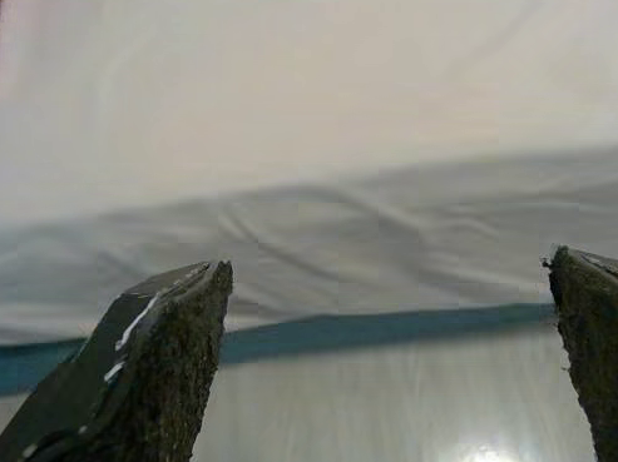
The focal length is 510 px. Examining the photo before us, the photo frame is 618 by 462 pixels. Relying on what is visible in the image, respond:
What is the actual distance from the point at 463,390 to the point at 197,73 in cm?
49.3

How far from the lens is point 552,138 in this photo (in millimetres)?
340

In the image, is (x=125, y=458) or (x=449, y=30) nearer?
(x=125, y=458)

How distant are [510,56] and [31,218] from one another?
364 mm

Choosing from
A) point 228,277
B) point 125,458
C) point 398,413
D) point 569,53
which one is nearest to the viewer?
point 125,458

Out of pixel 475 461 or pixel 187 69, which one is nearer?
pixel 187 69

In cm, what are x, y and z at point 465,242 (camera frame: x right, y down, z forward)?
(13.1, 0.9, 42.1)

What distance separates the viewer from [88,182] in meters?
0.37

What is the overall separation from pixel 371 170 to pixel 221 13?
163mm

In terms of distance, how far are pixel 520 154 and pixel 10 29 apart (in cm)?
39.1

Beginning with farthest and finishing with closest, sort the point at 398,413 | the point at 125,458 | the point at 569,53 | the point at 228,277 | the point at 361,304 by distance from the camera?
the point at 398,413
the point at 361,304
the point at 569,53
the point at 228,277
the point at 125,458

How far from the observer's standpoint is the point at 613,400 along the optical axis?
77mm

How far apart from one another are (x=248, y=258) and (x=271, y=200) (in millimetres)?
71

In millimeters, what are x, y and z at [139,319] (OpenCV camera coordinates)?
(-23, 12, 73)

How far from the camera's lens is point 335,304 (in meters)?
0.50

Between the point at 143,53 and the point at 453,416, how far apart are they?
52.3cm

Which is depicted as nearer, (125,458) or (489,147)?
(125,458)

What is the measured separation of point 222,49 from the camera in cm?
36.3

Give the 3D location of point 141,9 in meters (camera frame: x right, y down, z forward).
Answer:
(-0.127, -0.168, 0.391)

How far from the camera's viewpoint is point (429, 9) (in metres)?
0.36

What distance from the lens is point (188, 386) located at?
0.09 m

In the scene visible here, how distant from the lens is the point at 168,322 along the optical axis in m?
0.08

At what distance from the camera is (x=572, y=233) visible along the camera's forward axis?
0.41 m
